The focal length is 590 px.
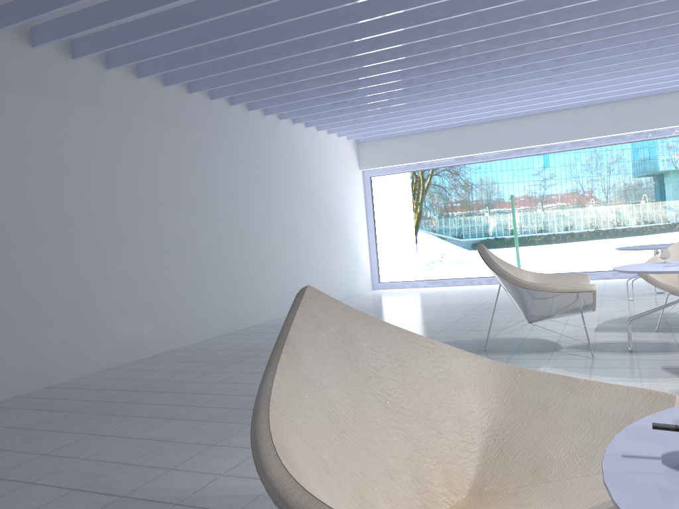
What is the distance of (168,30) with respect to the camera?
418 cm

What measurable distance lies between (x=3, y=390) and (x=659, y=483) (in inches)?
165

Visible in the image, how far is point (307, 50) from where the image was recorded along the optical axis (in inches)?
193

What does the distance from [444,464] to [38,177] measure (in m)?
3.91

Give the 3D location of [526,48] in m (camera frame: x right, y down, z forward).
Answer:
(1.75, -1.93, 5.48)

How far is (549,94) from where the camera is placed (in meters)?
7.38

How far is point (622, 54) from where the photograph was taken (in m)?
5.78

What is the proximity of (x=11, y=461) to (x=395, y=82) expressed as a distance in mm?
5138

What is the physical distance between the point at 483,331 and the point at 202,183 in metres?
3.10

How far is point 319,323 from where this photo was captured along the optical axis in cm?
139

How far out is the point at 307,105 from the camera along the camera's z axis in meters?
6.88

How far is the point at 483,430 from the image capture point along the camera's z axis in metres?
1.43

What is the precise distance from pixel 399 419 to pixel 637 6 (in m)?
4.41

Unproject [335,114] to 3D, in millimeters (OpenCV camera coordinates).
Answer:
(-46, -1779, 7495)

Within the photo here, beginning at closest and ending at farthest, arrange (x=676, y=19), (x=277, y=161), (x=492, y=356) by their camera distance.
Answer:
(x=492, y=356)
(x=676, y=19)
(x=277, y=161)

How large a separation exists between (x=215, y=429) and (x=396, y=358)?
1689 millimetres

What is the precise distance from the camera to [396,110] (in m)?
7.52

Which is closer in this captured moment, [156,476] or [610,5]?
[156,476]

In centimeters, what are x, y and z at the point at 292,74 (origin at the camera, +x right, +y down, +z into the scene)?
(-46, -176, 575)

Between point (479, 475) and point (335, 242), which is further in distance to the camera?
point (335, 242)

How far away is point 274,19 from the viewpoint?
13.8 ft

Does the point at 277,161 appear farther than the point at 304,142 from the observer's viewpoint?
No

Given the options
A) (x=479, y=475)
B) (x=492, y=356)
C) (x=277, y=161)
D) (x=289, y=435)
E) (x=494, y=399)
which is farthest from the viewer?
(x=277, y=161)
